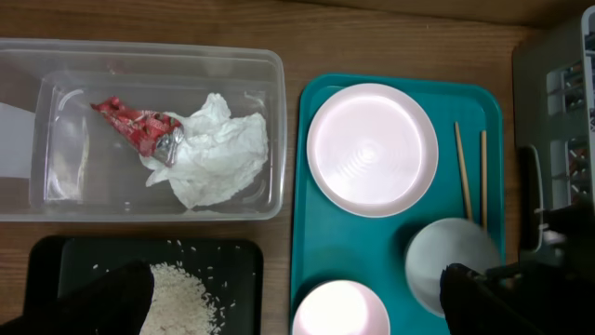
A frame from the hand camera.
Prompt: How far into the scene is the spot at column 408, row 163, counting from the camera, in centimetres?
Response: 43.6 centimetres

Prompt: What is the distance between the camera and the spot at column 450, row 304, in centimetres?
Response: 9.1 centimetres

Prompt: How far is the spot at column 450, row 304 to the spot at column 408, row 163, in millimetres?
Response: 366 millimetres

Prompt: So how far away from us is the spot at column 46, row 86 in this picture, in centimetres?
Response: 38.6 centimetres

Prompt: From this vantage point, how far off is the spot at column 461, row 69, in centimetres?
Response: 46.7 centimetres

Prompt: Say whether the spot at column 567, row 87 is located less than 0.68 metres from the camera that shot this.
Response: Yes

